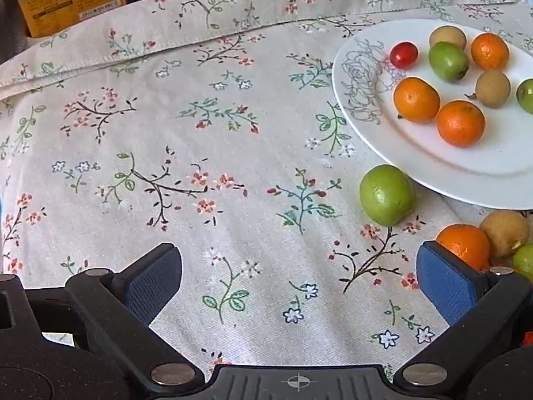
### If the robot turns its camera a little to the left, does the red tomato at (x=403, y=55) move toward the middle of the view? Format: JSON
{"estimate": "no"}

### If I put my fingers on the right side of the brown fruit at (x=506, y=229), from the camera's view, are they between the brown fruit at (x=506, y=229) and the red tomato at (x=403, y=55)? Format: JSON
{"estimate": "no"}

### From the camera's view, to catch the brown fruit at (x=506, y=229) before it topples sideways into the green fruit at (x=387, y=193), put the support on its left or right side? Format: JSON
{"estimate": "left"}

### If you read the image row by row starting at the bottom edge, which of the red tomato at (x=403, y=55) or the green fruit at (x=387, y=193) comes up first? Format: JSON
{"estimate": "the green fruit"}

